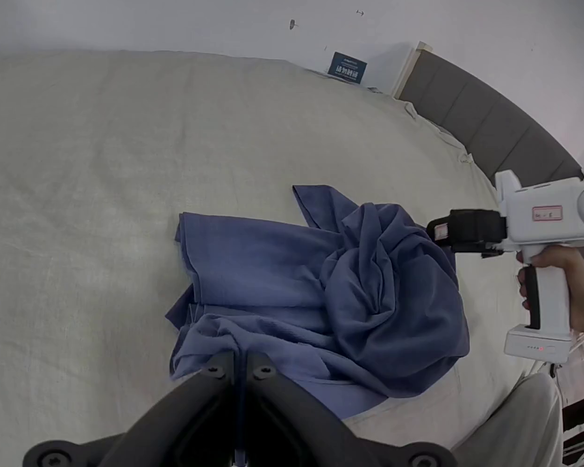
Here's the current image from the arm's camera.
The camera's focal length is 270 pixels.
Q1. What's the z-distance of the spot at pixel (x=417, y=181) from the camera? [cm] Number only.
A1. 53.5

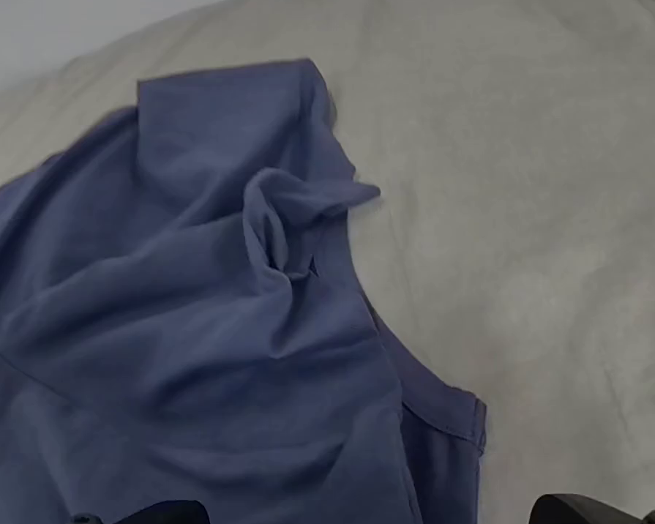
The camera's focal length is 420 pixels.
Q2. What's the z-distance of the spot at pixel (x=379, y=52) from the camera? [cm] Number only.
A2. 34.8

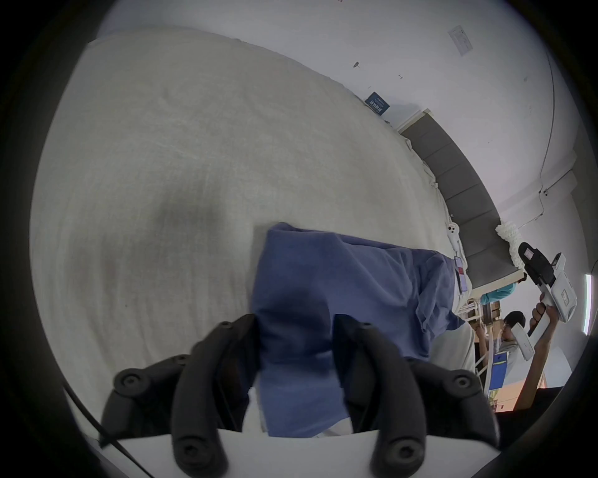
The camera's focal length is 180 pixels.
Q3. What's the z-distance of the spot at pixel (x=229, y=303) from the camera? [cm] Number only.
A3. 10.3

